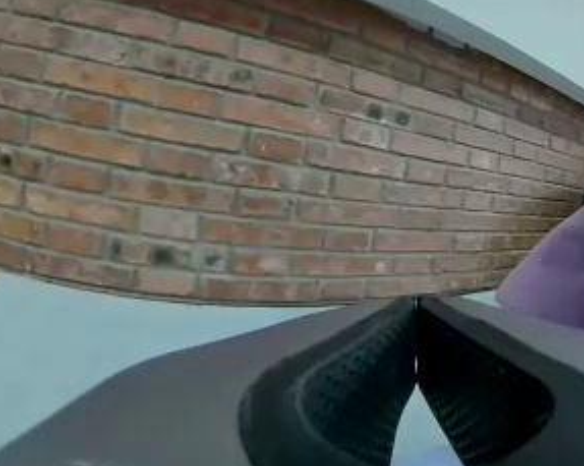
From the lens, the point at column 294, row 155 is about sixty-one centimetres away.
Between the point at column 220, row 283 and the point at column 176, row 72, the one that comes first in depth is the point at column 176, row 72.
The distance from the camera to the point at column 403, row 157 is sixty-five centimetres.
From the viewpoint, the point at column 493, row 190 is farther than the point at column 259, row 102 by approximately fifteen centimetres.
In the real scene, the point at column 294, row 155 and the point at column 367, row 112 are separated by eighteen centimetres, point to point.
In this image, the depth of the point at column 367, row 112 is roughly sixty-one centimetres.
